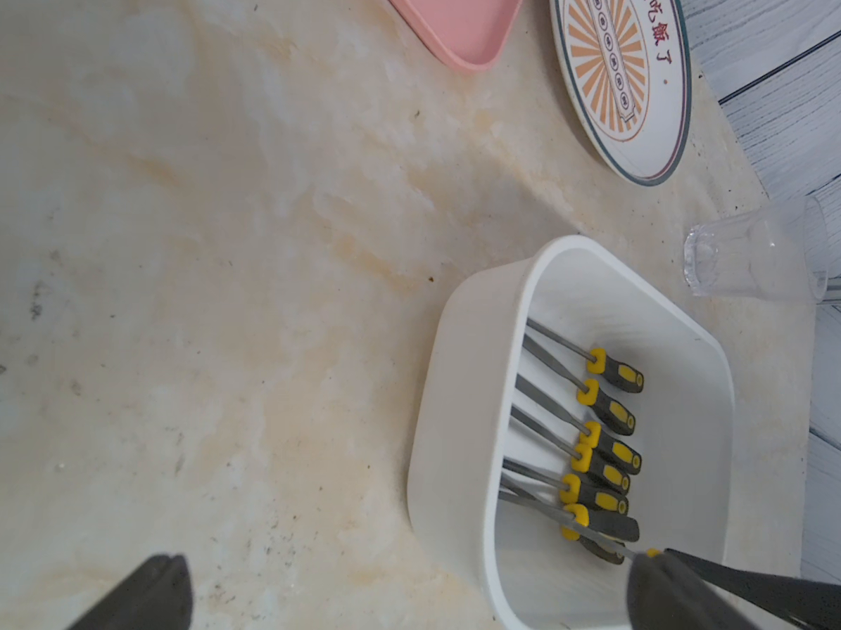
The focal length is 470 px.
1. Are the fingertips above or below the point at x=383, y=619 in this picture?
above
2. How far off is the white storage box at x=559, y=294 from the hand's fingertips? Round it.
8 in
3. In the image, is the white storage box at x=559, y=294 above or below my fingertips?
above
